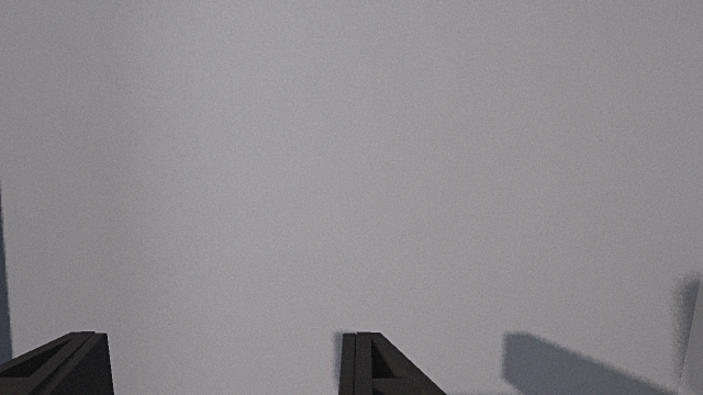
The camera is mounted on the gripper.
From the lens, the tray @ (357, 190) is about seventeen centimetres away.
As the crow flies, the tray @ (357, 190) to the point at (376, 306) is four centimetres.
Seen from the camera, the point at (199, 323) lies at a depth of eighteen centimetres.
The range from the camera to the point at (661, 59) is sixteen centimetres.
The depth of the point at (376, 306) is eighteen centimetres.
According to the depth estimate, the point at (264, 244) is seventeen centimetres from the camera.
